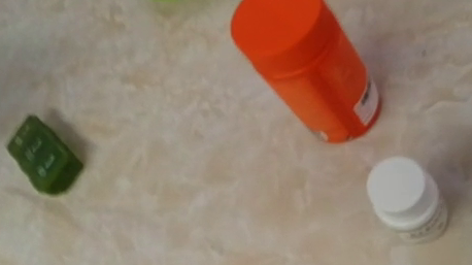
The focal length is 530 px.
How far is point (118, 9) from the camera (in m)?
0.514
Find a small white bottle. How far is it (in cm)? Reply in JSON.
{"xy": [404, 195], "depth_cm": 24.3}
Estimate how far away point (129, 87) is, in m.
0.450
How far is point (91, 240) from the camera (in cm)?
38.9
